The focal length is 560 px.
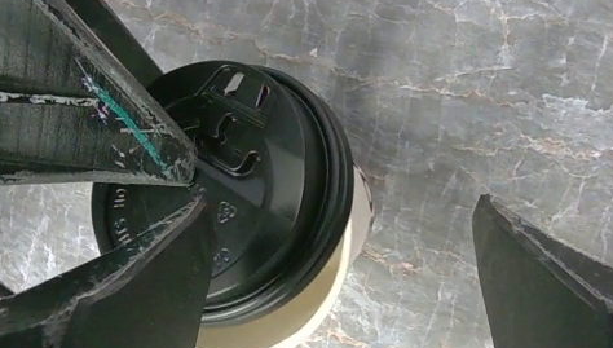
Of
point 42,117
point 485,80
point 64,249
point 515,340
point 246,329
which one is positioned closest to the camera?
point 515,340

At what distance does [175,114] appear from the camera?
193 millimetres

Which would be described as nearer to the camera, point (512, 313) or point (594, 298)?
point (594, 298)

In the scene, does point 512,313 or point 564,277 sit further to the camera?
point 512,313

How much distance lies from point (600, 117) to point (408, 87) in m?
0.092

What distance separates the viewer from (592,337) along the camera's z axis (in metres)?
0.076

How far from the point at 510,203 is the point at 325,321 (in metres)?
0.111

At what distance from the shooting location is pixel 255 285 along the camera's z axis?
172 mm

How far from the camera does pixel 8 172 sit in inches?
6.02

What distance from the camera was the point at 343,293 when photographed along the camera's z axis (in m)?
0.289

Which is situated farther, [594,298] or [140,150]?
[140,150]

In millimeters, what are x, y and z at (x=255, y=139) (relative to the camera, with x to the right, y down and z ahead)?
(-16, -11, 178)

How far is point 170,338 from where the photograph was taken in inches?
4.61

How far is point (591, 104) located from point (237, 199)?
0.177 metres

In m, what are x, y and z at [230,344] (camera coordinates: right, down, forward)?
(-0.024, 0.056, 0.190)

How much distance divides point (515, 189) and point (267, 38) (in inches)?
5.95

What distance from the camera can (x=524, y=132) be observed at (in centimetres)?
26.1

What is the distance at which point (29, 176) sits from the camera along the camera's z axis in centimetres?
15.5

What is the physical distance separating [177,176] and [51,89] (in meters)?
0.042

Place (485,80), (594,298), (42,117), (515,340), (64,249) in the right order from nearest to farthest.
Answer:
1. (594,298)
2. (515,340)
3. (42,117)
4. (485,80)
5. (64,249)

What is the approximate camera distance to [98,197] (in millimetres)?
199

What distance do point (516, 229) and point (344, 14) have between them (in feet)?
0.650

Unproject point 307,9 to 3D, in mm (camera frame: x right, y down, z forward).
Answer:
(1, -87, 294)
